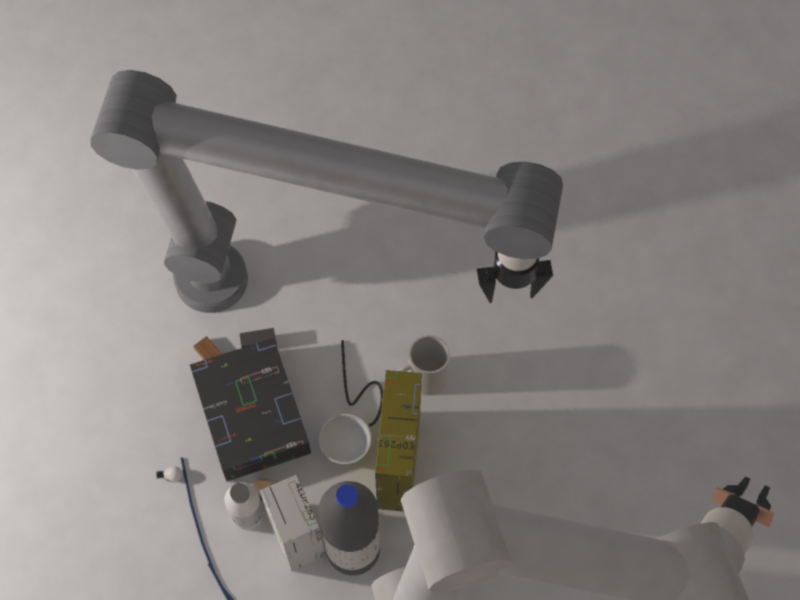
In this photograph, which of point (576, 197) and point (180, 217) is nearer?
point (180, 217)

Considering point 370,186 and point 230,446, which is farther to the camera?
point 230,446

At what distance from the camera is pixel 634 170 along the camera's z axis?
2551 mm

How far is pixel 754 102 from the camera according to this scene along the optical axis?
261.1 cm

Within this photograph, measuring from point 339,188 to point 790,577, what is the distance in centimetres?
97.7

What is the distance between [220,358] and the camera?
7.654ft

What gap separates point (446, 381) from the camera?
2.36 m

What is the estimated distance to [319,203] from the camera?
2.52m

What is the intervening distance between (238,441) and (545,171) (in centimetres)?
69.7

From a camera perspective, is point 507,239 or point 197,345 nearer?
point 507,239

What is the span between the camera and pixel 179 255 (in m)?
2.26

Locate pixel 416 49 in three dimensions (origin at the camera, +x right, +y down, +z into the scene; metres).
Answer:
(0.032, -0.481, 2.661)

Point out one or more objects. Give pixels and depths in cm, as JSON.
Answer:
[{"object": "box", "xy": [397, 438], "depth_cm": 212.9}]

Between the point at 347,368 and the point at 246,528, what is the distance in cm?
32.6

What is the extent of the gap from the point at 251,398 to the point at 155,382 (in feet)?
0.62

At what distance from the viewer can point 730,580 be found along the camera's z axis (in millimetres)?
1750

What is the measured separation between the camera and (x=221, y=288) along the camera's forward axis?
241.4 cm

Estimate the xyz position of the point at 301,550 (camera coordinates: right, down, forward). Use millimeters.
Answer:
(-154, 390, 2162)
